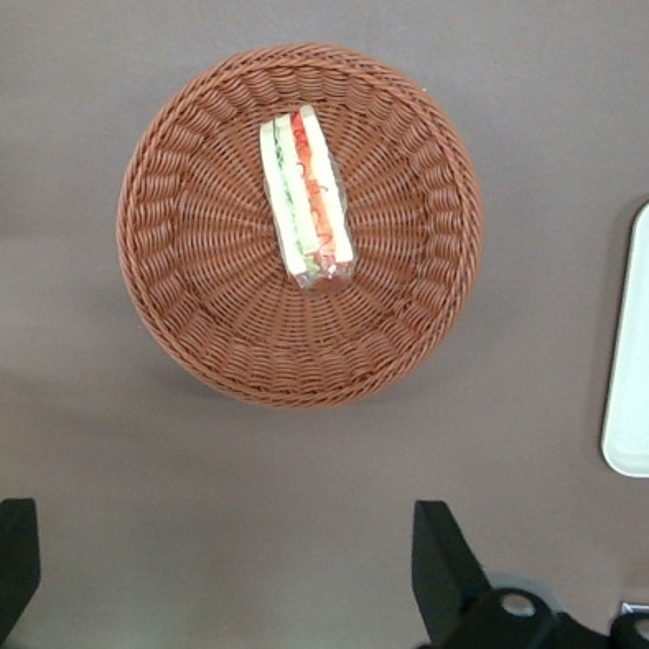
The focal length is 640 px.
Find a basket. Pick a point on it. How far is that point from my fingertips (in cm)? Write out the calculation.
Where the fingertips would meet: pixel (230, 509), depth ~ 16.3 cm
Basket: pixel (213, 292), depth ~ 56.9 cm
Ahead = object depth - fingertip depth = 56.9 - 16.3 = 40.6 cm
Right of the fingertips ~ -4.5 cm
Down from the fingertips ~ -6.4 cm
Straight-line distance = sqrt(ahead**2 + right**2 + down**2) = sqrt(40.6**2 + (-4.5)**2 + (-6.4)**2) = 41.3 cm
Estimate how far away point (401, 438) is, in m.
0.607
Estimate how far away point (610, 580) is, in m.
0.631
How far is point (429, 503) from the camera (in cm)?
14.2
